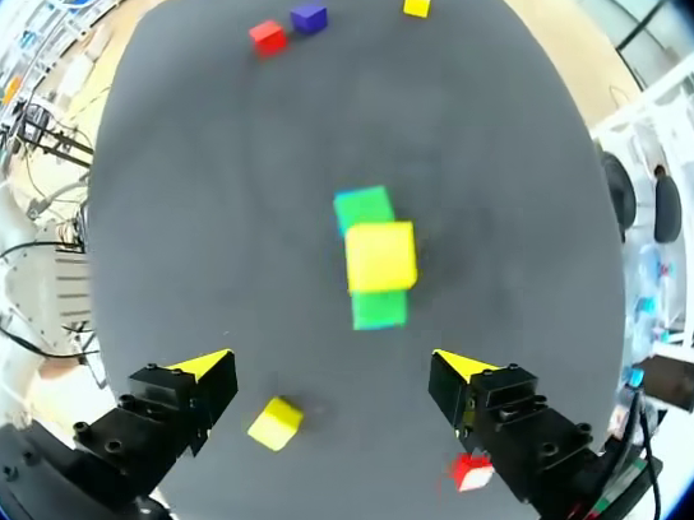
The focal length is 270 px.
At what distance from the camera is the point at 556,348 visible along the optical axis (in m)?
0.20

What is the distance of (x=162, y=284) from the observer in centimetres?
22.2

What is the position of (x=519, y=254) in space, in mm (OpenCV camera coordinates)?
(156, -5, 207)

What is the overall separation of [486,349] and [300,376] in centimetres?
16.4

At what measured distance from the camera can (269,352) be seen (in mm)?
214

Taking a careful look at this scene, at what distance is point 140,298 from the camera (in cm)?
22.3

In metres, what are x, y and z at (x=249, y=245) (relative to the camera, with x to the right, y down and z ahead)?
(-0.083, -0.013, 0.220)

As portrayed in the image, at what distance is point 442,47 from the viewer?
22.1cm

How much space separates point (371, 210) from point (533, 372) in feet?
0.73

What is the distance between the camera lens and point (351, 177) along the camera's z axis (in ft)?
0.72

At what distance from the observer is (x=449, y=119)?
0.710 feet

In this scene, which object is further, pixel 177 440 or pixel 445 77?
pixel 445 77

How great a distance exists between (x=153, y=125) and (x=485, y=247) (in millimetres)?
384

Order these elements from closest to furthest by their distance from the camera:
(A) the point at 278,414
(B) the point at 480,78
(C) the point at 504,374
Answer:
1. (C) the point at 504,374
2. (A) the point at 278,414
3. (B) the point at 480,78

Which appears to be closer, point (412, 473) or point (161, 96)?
point (412, 473)

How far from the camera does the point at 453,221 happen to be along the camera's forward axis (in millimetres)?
212

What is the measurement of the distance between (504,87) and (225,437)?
1.577 ft

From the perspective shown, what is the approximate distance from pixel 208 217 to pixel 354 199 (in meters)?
0.15

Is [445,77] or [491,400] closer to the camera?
[491,400]

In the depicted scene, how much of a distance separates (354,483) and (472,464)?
0.12 m

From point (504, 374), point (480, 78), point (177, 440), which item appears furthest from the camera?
point (480, 78)

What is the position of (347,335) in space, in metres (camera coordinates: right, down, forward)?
(0.001, 0.061, 0.212)

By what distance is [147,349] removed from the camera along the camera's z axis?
0.22 meters
